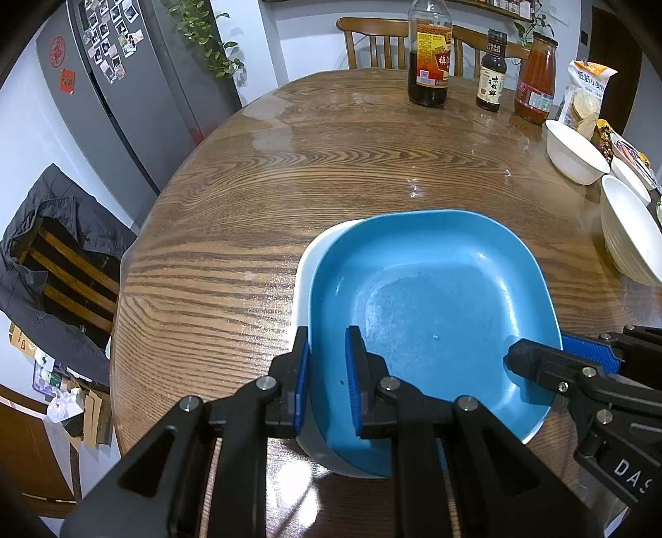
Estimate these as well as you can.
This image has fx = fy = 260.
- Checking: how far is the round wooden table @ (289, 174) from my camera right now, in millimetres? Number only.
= 244
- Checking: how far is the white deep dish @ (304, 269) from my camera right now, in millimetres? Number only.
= 144
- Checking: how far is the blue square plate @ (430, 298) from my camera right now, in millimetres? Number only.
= 135
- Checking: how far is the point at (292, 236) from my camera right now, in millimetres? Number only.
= 199
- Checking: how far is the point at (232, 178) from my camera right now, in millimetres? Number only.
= 255
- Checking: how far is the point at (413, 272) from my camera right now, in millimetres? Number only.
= 142
